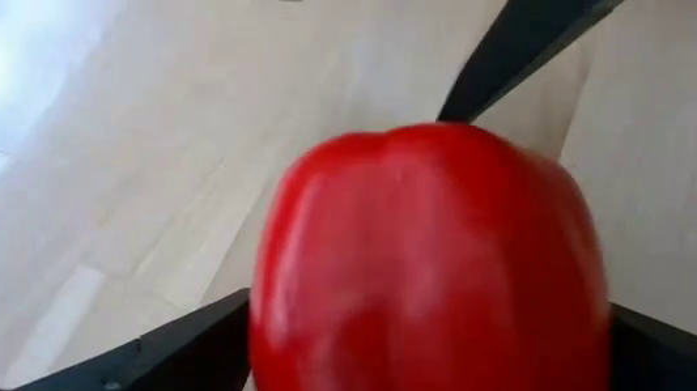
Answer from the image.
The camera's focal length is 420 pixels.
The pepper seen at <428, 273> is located 4cm from the end effector's fingertips.
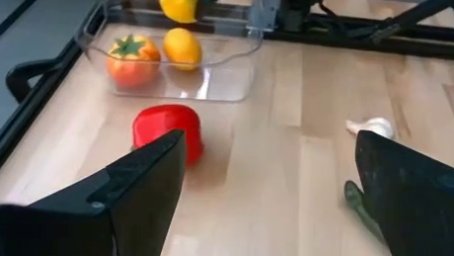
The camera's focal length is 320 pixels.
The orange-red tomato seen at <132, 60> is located 37cm from the end effector's fingertips.
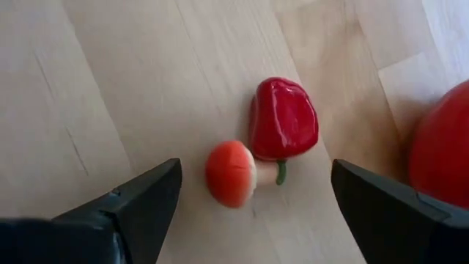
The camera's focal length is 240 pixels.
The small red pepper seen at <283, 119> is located 3cm from the end effector's fingertips.
